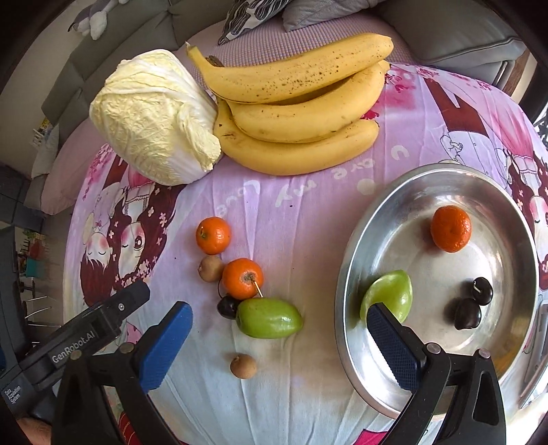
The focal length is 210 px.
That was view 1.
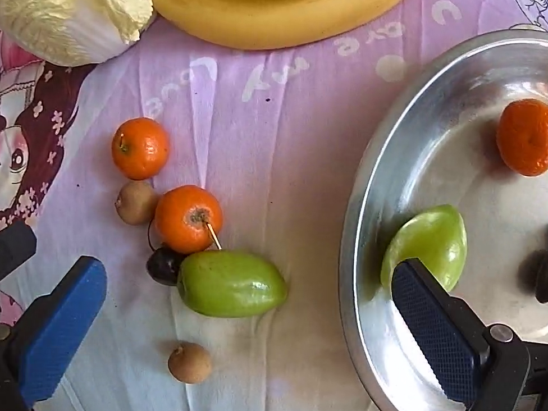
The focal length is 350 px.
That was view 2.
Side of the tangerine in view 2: right.
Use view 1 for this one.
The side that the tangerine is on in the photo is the right.
